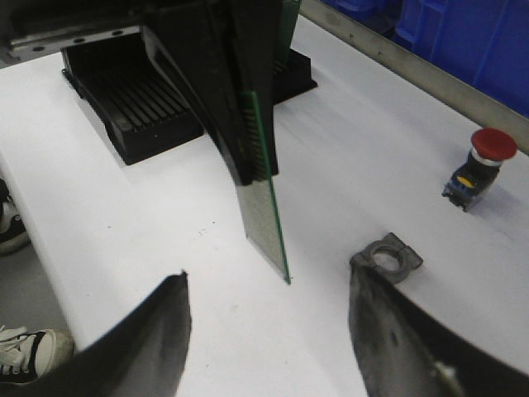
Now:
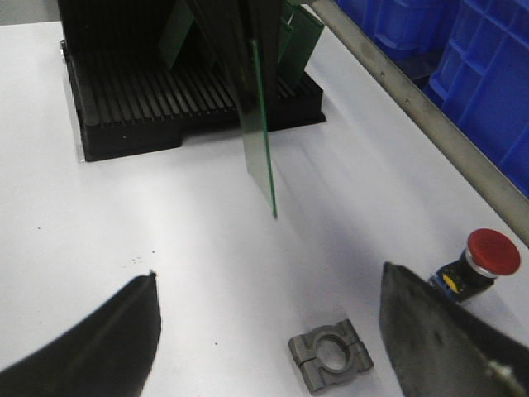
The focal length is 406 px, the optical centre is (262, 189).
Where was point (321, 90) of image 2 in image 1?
[309, 59]
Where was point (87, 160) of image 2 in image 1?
[127, 164]
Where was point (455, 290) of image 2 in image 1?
[471, 186]
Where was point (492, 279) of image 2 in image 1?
[497, 167]
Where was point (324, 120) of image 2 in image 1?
[316, 85]
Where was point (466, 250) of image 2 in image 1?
[472, 149]
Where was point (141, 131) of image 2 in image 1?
[168, 127]
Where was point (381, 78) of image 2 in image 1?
[351, 39]
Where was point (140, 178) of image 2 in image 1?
[179, 167]
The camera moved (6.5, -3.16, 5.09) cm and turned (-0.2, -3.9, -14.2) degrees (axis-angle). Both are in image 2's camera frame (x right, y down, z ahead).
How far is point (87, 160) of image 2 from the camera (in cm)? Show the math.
Same point in image 1: (127, 164)
Lens distortion: small
Corrected for the turn = (127, 164) rotated by (0.2, 3.9, 14.2) degrees = (167, 135)
Parallax in x = 167 - 87 = 80 px
Pixels from centre = 167 - 262 = -95 px
Depth = (focal length * move right - pixels from centre * move ahead) / parallax = (406 * 6.5 - (-95) * 5.09) / 80 = (2639 - (-483.55)) / 80 = 3122.55 / 80 = 39.0 cm
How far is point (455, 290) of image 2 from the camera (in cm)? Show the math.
Same point in image 1: (471, 186)
Lens distortion: small
Corrected for the turn = (471, 186) rotated by (0.2, 3.9, 14.2) degrees = (501, 241)
Parallax in y = 241 - 290 = -49 px
Pixels from centre = 241 - 189 = 52 px
Depth = (focal length * move down - pixels from centre * move ahead) / parallax = (406 * (-3.16) - 52 * 5.09) / (-49) = (-1282.96 - 264.68) / (-49) = -1547.64 / (-49) = 31.6 cm
